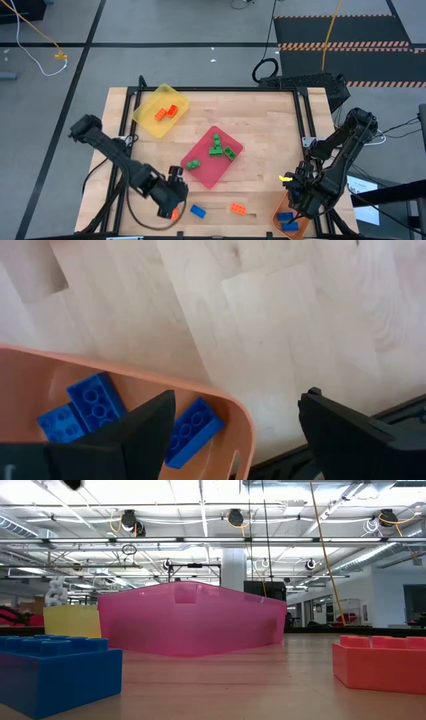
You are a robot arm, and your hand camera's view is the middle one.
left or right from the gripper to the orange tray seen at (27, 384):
Left
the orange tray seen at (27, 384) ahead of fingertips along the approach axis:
74 mm
